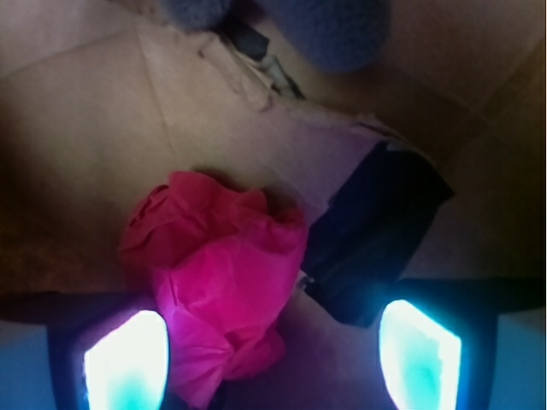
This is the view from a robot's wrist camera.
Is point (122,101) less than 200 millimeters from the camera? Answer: Yes.
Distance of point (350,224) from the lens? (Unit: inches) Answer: 3.1
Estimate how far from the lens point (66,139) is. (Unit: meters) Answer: 0.081
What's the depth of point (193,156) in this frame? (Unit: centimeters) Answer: 7.9
